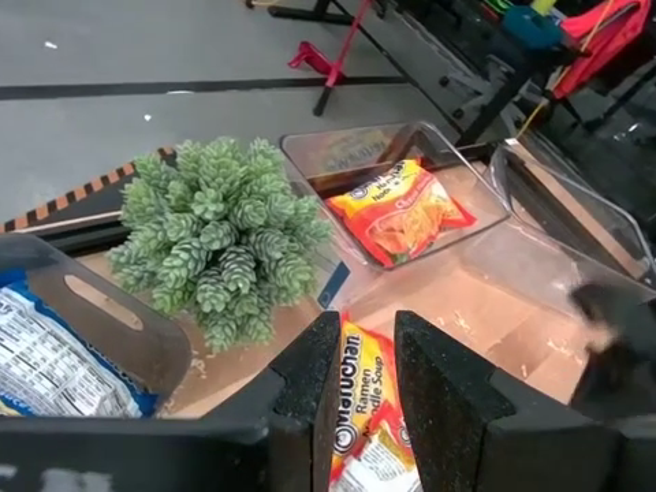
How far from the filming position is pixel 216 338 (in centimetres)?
27.7

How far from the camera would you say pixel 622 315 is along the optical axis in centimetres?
23.9

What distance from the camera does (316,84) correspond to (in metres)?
2.45

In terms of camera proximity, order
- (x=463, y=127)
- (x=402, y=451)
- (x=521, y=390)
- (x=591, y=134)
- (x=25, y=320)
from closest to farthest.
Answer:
1. (x=521, y=390)
2. (x=25, y=320)
3. (x=402, y=451)
4. (x=463, y=127)
5. (x=591, y=134)

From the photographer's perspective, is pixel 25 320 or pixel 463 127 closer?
pixel 25 320

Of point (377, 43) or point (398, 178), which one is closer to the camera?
point (398, 178)

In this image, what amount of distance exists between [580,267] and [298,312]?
1.153ft

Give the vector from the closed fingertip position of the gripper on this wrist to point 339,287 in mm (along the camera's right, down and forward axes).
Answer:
(1, 16, 270)

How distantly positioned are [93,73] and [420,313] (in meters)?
1.81

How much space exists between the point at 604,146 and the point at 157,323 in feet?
13.19

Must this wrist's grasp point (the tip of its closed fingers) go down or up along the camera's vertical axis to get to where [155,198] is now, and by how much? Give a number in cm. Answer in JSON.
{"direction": "up", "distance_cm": 5.2}

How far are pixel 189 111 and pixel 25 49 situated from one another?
2.072 ft

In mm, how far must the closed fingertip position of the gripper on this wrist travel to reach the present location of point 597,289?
223

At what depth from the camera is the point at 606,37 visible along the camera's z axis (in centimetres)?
243.5

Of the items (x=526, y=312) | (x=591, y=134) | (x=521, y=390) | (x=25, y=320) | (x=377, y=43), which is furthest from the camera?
(x=591, y=134)

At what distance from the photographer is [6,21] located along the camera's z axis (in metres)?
1.73

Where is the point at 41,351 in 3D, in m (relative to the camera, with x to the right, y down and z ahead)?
(-0.168, 0.062, 0.256)

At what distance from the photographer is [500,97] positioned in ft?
7.53

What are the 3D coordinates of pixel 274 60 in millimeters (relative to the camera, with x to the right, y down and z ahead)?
(-293, -1002, 2398)

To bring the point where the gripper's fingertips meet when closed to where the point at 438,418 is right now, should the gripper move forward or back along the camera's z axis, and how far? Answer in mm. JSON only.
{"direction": "back", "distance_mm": 35}

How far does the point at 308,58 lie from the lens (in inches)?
96.95

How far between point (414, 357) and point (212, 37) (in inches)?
100.09

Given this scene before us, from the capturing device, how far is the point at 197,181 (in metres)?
0.30

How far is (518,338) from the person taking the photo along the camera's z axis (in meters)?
0.52

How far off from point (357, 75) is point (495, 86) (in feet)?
3.21

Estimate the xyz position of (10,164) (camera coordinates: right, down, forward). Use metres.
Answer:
(-0.985, -0.252, 1.352)

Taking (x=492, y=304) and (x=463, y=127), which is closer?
(x=492, y=304)
